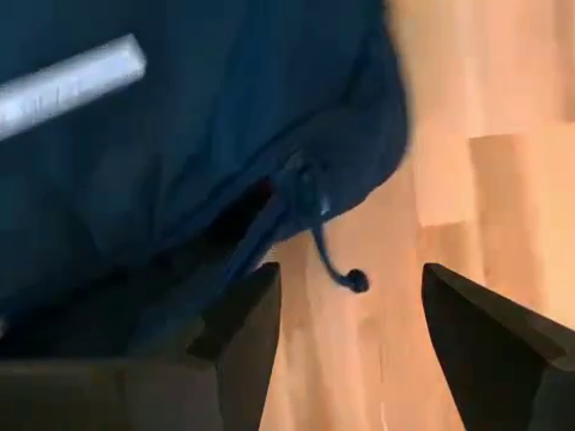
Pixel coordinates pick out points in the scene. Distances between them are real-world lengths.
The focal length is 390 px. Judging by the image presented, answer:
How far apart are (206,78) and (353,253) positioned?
0.133 metres

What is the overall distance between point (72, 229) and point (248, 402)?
0.522 feet

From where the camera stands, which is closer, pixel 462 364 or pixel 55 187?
pixel 462 364

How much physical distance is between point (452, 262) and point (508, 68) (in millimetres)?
136

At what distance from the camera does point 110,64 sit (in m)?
0.189

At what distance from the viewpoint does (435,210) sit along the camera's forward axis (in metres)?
0.249

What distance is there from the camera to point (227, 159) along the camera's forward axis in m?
0.196

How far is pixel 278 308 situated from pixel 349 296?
0.154 meters

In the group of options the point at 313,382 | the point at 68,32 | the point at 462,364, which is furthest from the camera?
the point at 313,382

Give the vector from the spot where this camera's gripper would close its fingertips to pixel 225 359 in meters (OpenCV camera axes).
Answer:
(-0.029, 0.004, -0.047)

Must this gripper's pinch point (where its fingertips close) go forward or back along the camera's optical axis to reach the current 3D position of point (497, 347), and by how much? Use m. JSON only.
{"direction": "back", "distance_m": 0.040}

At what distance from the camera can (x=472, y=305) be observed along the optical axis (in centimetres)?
7.7

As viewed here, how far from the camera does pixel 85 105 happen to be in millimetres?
191

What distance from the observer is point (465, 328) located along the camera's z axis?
8.0 centimetres

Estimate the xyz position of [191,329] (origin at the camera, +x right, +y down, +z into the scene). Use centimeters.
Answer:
(-1.6, 2.0, 6.8)

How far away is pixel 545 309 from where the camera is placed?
25.3 centimetres

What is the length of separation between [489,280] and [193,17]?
0.773 feet

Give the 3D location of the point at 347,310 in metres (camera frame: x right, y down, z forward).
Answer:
(0.039, 0.060, 0.246)

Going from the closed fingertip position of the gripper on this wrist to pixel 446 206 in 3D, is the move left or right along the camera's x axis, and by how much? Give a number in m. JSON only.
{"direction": "right", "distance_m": 0.085}

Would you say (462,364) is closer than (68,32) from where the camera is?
Yes

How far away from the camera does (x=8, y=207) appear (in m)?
0.192

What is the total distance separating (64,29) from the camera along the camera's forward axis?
0.189 m

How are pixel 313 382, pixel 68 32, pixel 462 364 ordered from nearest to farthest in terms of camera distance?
pixel 462 364 < pixel 68 32 < pixel 313 382

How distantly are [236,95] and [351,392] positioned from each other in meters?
0.190

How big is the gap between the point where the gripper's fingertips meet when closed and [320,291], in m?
0.140

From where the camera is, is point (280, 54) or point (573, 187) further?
point (573, 187)

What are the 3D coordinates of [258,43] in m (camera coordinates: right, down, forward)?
(-0.014, -0.084, 0.193)
